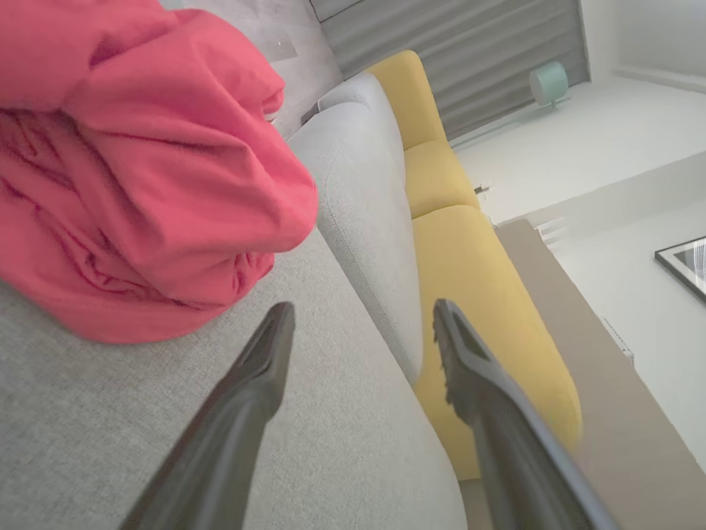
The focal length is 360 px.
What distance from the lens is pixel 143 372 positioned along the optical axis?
6.38 inches

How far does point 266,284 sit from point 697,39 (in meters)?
3.49

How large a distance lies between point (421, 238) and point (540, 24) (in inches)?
114.71

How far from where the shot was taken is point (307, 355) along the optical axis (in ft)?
0.95

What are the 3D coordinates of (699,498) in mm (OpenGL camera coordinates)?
(766, -515, -708)

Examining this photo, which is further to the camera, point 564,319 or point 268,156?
point 564,319

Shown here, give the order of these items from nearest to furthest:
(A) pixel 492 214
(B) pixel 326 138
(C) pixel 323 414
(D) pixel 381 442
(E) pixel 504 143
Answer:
(C) pixel 323 414
(D) pixel 381 442
(B) pixel 326 138
(A) pixel 492 214
(E) pixel 504 143

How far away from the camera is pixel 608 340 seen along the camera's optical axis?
113.6 cm

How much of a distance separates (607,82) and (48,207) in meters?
4.20

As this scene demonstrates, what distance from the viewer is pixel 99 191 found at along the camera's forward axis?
13.5 centimetres

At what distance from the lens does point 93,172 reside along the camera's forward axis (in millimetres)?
136

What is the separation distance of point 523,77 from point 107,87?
4.08 metres

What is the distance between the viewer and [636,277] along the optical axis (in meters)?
1.56

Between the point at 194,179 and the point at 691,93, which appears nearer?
the point at 194,179

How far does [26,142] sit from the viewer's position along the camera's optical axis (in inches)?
5.33

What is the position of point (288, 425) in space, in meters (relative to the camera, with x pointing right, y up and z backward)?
(-0.043, -0.108, -0.237)

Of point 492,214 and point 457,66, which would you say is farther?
point 457,66

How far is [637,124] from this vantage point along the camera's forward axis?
7.396 feet

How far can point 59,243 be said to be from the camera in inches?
5.38

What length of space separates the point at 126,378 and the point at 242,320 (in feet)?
0.28

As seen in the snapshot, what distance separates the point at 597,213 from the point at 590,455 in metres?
1.47

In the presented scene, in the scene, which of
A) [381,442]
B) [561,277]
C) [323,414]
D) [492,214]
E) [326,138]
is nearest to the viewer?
[323,414]

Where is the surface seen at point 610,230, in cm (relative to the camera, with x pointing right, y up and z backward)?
(139.9, 18.8, -190.5)
